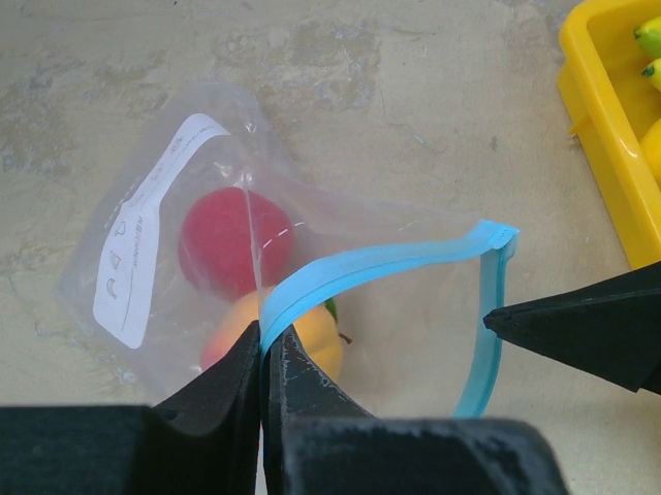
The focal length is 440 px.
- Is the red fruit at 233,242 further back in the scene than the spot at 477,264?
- nope
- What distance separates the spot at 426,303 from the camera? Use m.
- approximately 0.318 m
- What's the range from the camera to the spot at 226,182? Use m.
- approximately 0.348 m
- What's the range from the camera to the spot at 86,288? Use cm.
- approximately 35.2 cm
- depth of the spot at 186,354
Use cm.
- approximately 32.7 cm
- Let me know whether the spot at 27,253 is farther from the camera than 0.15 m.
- yep
